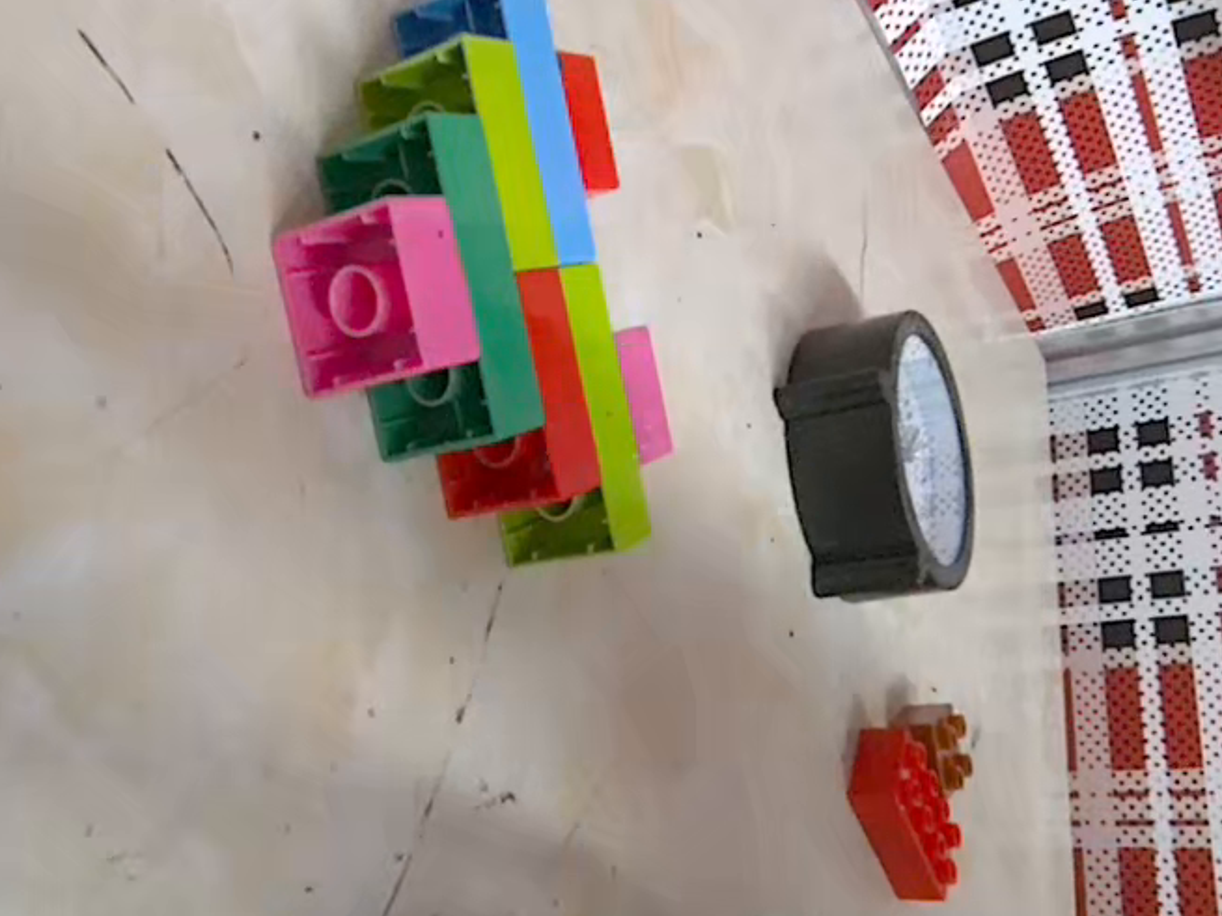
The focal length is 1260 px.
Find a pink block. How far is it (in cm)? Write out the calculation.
Position in the image: (372, 269)
Edge pixels: (288, 313), (462, 273)
Apparent span = √((462 − 288)² + (313 − 273)²) = 179 px
Real span ≈ 3.7 cm
Distance = focal length × real span / apparent span = 1260 × 3.7 / 179 = 26.0 cm
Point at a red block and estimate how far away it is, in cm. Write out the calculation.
Position in the image: (894, 775)
Edge pixels: (867, 731), (945, 898)
Apparent span = √((945 − 867)² + (898 − 731)²) = 184 px
Real span ≈ 7.0 cm
Distance = focal length × real span / apparent span = 1260 × 7.0 / 184 = 47.9 cm
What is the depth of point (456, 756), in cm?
28.6
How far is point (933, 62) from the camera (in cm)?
75.5
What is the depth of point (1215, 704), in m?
0.837
